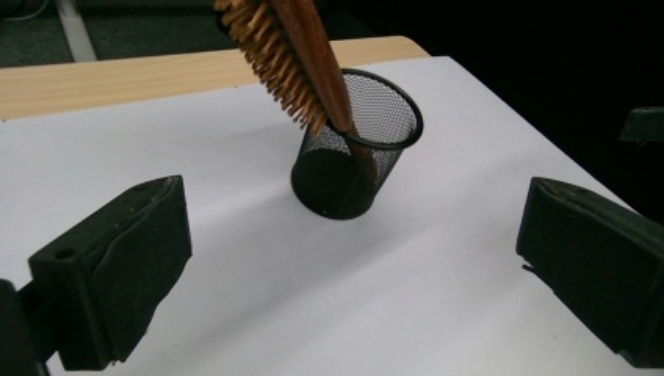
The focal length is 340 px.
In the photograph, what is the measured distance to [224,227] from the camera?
270mm

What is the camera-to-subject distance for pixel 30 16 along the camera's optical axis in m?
1.274

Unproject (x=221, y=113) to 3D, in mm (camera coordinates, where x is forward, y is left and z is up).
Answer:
(347, 113, 76)

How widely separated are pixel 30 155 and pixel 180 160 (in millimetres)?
107

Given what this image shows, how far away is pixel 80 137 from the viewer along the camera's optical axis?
28.3 centimetres

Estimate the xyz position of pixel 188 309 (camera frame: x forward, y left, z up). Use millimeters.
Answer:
(226, 96, -81)

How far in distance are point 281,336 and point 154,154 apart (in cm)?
18.8

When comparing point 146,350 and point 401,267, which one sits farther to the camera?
point 401,267

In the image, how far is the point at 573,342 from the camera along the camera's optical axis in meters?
0.297

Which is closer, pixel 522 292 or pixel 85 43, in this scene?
pixel 522 292

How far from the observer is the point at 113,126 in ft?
0.984

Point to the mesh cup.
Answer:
(356, 157)

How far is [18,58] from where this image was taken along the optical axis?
3.753 feet

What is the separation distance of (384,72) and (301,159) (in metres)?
0.259

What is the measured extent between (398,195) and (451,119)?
181mm

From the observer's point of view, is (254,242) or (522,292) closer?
(254,242)

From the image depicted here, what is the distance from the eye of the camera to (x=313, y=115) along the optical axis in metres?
0.200

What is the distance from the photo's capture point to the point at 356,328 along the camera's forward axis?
0.251 meters
